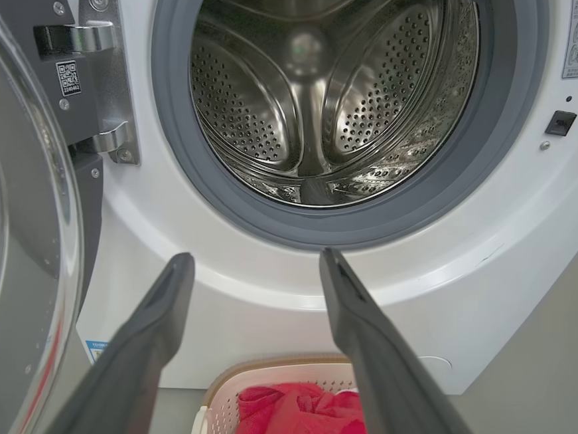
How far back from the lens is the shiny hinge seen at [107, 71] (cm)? About 21.7cm.
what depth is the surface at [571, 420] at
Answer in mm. About 522mm from the camera.
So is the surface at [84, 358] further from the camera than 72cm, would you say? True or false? False.
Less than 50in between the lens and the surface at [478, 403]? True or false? True.
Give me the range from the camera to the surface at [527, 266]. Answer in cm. 37.0cm.
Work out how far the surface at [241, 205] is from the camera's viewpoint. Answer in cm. Approximately 31.2cm.
